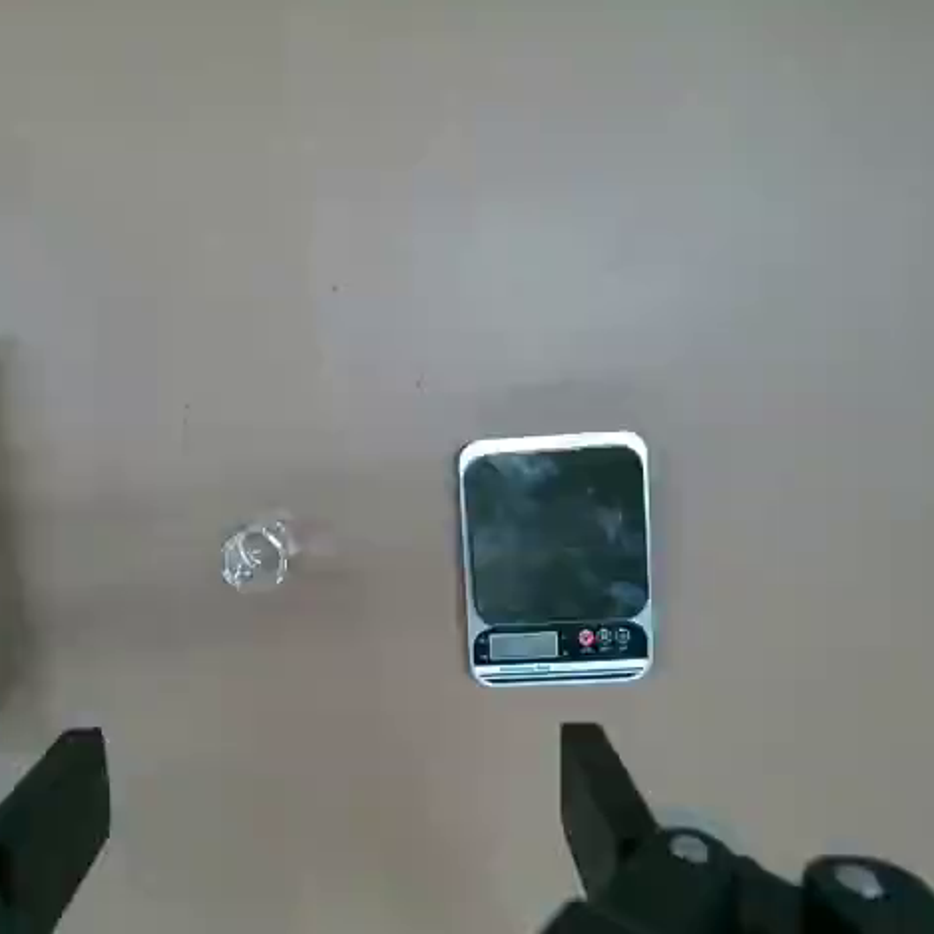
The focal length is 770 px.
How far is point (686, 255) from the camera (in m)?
0.599
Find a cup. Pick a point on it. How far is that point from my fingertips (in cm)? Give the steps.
Where the fingertips would meet: at (340, 729), depth ≈ 15.6 cm
Cup: at (255, 558), depth ≈ 64.6 cm
Forward = object depth − fingertip depth = 64.6 − 15.6 = 49.0 cm
Right of the fingertips ≈ -9.8 cm
Down from the fingertips ≈ 2.8 cm
Distance = √(forward² + right² + down²) = √(49.0² + (-9.8)² + 2.8²) = 50.0 cm
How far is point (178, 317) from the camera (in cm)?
62.9
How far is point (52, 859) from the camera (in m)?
0.115
